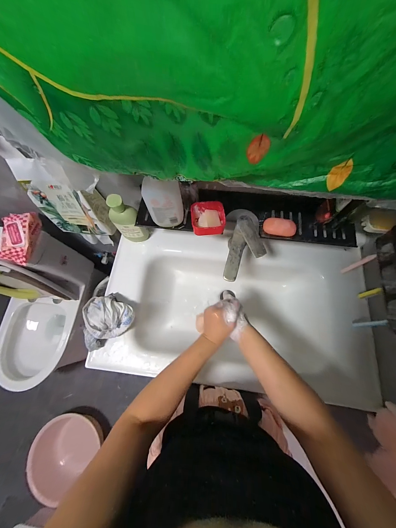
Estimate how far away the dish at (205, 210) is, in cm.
53.3
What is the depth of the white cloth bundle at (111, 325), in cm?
57.8
